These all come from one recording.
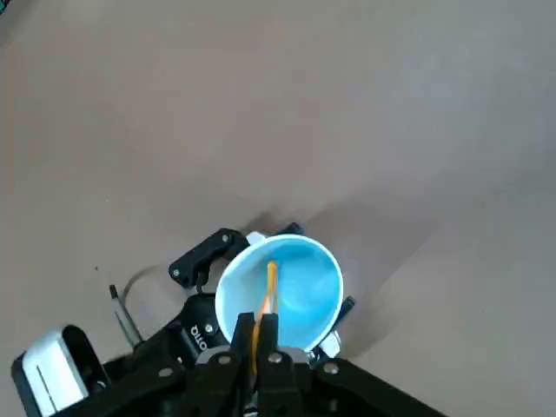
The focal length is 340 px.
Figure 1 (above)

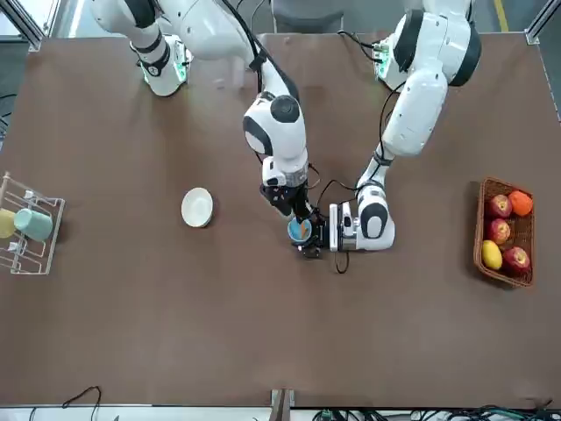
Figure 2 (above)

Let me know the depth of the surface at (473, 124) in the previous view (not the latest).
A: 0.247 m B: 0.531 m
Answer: A
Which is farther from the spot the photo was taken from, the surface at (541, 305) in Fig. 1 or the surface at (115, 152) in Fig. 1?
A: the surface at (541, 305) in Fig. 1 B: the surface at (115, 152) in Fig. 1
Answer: B
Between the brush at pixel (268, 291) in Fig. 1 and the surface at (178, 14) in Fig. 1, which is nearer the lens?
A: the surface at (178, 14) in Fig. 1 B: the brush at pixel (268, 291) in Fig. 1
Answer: B
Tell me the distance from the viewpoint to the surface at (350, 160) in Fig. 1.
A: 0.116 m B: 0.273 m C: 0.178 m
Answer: B
